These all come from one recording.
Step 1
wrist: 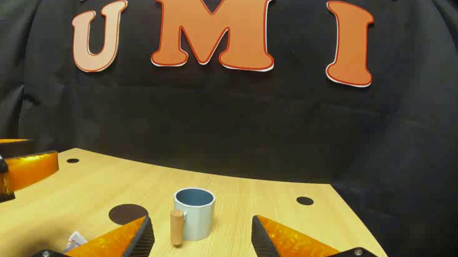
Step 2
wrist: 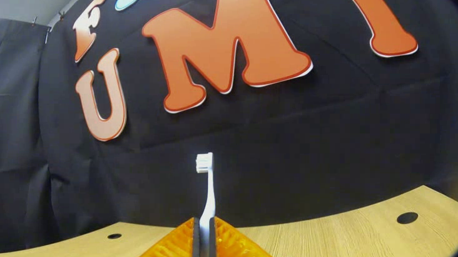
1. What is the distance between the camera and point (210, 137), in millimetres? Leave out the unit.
472
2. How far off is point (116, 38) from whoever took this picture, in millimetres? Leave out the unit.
496
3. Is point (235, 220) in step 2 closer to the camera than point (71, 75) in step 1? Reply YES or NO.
YES.
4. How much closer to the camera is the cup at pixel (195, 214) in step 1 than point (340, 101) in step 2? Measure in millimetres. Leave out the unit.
60
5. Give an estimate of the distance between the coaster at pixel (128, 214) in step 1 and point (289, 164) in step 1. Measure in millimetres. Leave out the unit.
490
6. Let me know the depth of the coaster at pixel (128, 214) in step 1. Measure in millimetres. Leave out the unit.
372
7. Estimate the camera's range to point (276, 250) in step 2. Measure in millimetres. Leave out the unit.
336
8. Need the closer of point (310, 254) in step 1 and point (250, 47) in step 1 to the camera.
point (310, 254) in step 1
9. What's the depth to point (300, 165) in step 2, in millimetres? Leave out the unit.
419
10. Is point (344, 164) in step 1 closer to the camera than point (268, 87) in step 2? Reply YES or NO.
NO.
